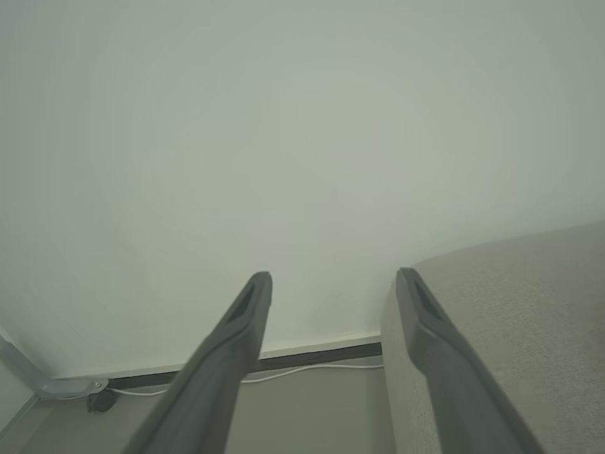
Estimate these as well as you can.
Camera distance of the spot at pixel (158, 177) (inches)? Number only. 23.3
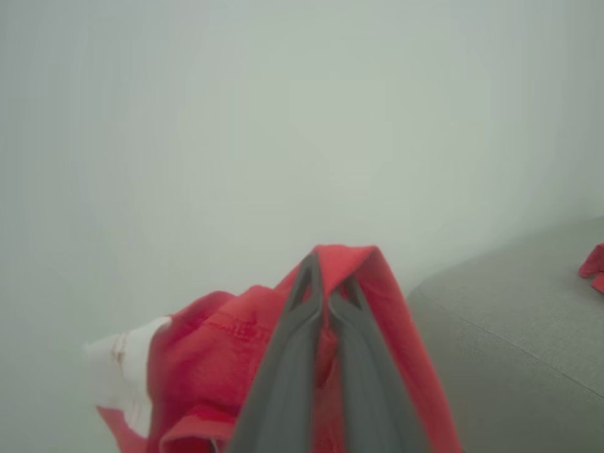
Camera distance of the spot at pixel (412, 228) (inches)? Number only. 28.3
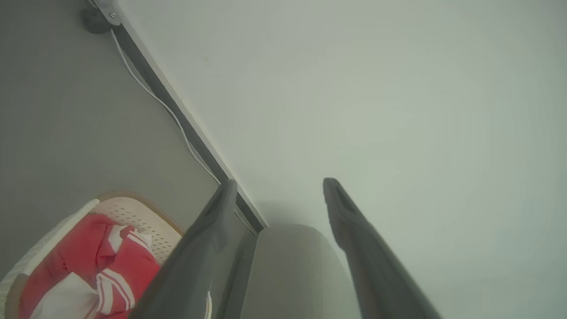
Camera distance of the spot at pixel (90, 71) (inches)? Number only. 19.0
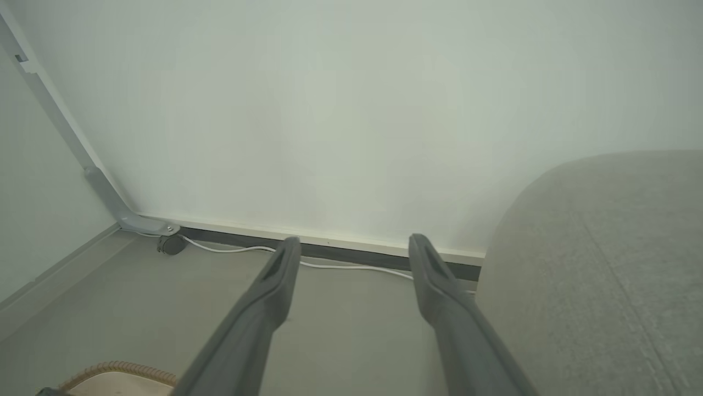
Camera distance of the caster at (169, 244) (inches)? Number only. 29.1
